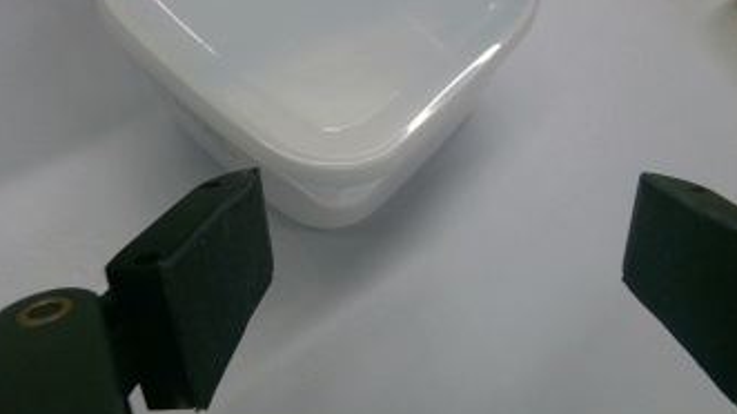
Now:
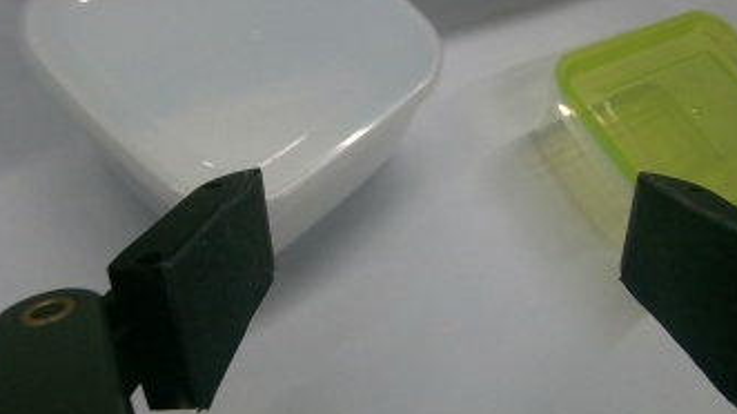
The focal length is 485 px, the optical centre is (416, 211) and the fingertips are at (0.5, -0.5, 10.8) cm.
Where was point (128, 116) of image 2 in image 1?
[214, 73]
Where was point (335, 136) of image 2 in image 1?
[426, 93]
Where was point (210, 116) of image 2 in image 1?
[297, 72]
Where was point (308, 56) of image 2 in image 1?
[389, 2]
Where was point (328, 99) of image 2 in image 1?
[416, 49]
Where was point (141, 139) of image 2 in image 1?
[230, 97]
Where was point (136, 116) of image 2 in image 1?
[223, 73]
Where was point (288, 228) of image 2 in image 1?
[374, 195]
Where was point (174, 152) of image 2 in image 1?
[267, 111]
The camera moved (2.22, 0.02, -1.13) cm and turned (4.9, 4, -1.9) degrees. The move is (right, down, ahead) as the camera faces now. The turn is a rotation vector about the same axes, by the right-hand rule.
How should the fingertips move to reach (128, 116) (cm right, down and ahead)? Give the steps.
Same point in image 1: (214, 73)
Lens distortion: small
Corrected for the turn = (214, 73) rotated by (-4.9, -4, 1.9) degrees = (182, 106)
Disparity in x = 182 - 128 = 54 px
Pixels from centre = 182 - 416 = -234 px
Depth = (focal length * move right - pixels from centre * move ahead) / disparity = (485 * 2.22 - (-234) * (-1.13)) / 54 = (1076.7 - 264.42) / 54 = 812.28 / 54 = 15.0 cm
Right of the camera = (x - centre x) * depth / focal length = (128 - 416) * 15.0 / 485 = -8.9 cm
Down from the camera = (y - centre y) * depth / focal length = (116 - 211) * 15.0 / 485 = -2.9 cm
From the fingertips = (right, down, depth) - fingertips = (-8.9, -2.9, 15.0) - (0.5, -0.5, 10.8) = (-9.4, -2.4, 4.2) cm
Between the fingers? no
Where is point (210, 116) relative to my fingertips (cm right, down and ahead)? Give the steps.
Same point in image 1: (297, 72)
Lens distortion: small
Corrected for the turn = (297, 72) rotated by (-4.9, -4, 1.9) degrees = (267, 109)
Disparity in x = 267 - 210 = 57 px
Pixels from centre = 267 - 416 = -149 px
Depth = (focal length * move right - pixels from centre * move ahead) / disparity = (485 * 2.22 - (-149) * (-1.13)) / 57 = (1076.7 - 168.37) / 57 = 908.33 / 57 = 15.9 cm
Right of the camera = (x - centre x) * depth / focal length = (210 - 416) * 15.9 / 485 = -6.8 cm
Down from the camera = (y - centre y) * depth / focal length = (116 - 211) * 15.9 / 485 = -3.1 cm
From the fingertips = (right, down, depth) - fingertips = (-6.8, -3.1, 15.9) - (0.5, -0.5, 10.8) = (-7.3, -2.6, 5.1) cm
Between the fingers? no
